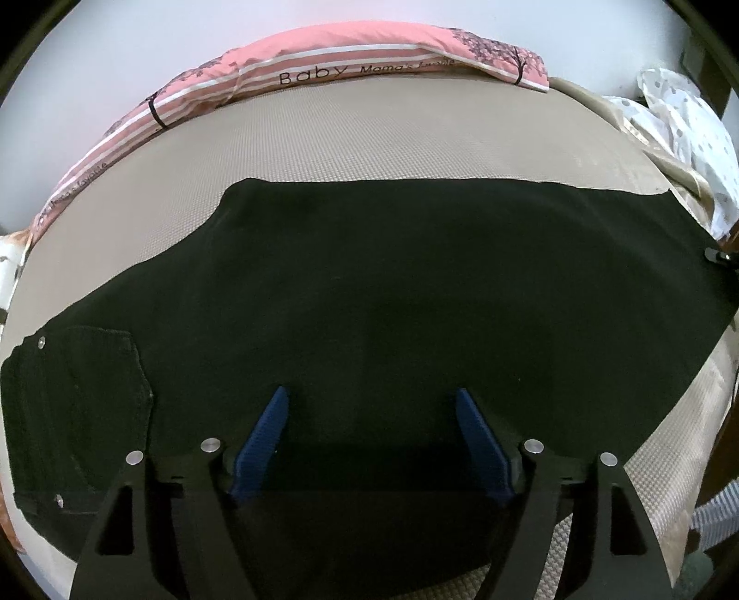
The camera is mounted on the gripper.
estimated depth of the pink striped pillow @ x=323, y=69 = 27.6 centimetres
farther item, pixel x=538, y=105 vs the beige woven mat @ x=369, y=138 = pixel x=538, y=105
